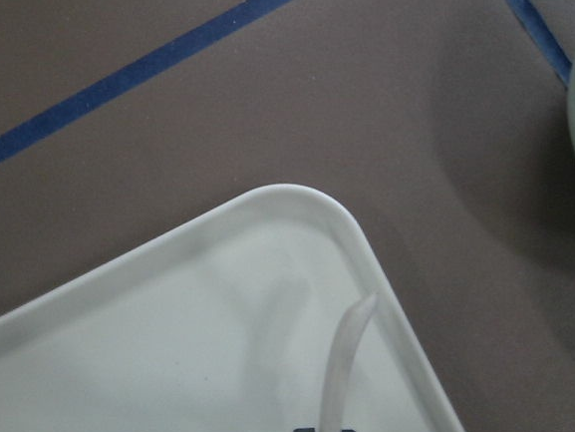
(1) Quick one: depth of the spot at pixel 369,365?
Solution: 18.2 centimeters
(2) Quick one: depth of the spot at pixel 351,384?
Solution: 18.1 centimeters
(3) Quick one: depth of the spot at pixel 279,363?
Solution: 18.1 centimeters
